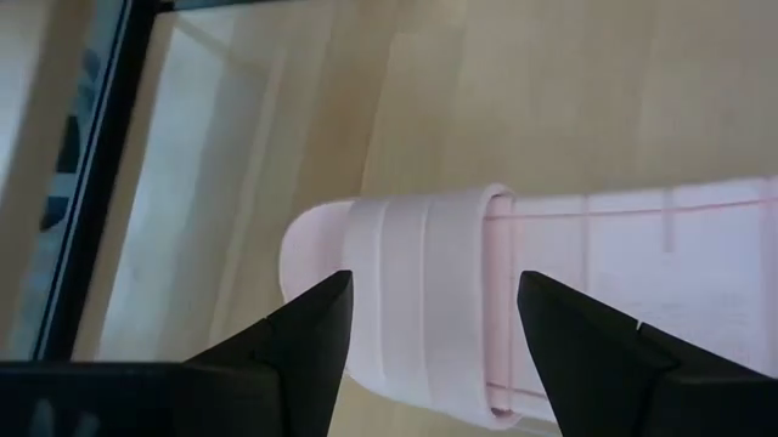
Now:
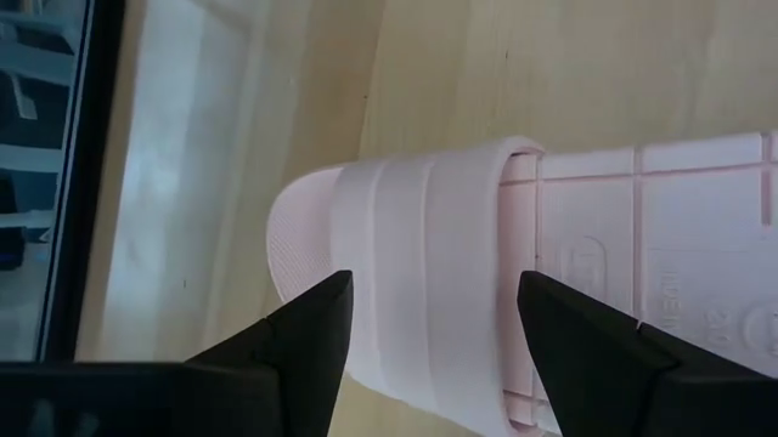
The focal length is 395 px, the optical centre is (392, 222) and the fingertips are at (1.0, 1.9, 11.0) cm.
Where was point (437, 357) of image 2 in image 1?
[431, 356]
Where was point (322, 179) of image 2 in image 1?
[332, 210]
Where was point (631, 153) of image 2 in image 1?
[581, 199]
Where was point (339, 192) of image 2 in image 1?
[352, 221]
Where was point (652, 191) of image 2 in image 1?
[595, 227]
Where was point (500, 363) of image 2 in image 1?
[484, 361]
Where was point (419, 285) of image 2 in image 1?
[418, 300]
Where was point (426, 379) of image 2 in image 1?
[421, 374]
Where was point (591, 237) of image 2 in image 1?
[551, 260]
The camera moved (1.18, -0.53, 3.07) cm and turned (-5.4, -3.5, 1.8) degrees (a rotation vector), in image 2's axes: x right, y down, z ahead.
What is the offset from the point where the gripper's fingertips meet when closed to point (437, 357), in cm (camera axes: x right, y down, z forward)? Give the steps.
Same point in image 1: (431, 356)
Lens distortion: small
Corrected for the turn = (431, 356) rotated by (5.4, 3.5, -1.8) degrees = (458, 315)
Disparity in y = 315 − 357 = -42 px
Pixels from centre = 315 − 222 = 93 px
Depth = (focal length × move down − pixels from centre × move ahead) ÷ disparity = (395 × (-0.53) − 93 × 3.07) ÷ (-42) = (-209.35 − 285.51) ÷ (-42) = -494.86 ÷ (-42) = 11.8 cm
Right of the camera = (x − centre x) × depth ÷ focal length = (437 − 392) × 11.8 ÷ 395 = 1.3 cm
Down from the camera = (y − centre y) × depth ÷ focal length = (357 − 222) × 11.8 ÷ 395 = 4.0 cm
From the fingertips = (right, down, depth) − fingertips = (1.3, 4.0, 11.8) − (1.0, 1.9, 11.0) = (0.3, 2.1, 0.8) cm
Would closing now pinch that exact spot? no
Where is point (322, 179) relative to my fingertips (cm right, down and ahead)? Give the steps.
Same point in image 1: (332, 210)
Lens distortion: small
Corrected for the turn = (332, 210) rotated by (5.4, 3.5, -1.8) degrees = (355, 174)
Disparity in x = 355 − 322 = 33 px
Pixels from centre = 355 − 392 = -37 px
Depth = (focal length × move right − pixels from centre × move ahead) ÷ disparity = (395 × 1.18 − (-37) × 3.07) ÷ 33 = (466.1 − (-113.59)) ÷ 33 = 579.69 ÷ 33 = 17.6 cm
Right of the camera = (x − centre x) × depth ÷ focal length = (322 − 392) × 17.6 ÷ 395 = -3.1 cm
Down from the camera = (y − centre y) × depth ÷ focal length = (179 − 222) × 17.6 ÷ 395 = -1.9 cm
From the fingertips = (right, down, depth) − fingertips = (-3.1, -1.9, 17.6) − (1.0, 1.9, 11.0) = (-4.1, -3.8, 6.6) cm
Would closing now pinch that exact spot? no
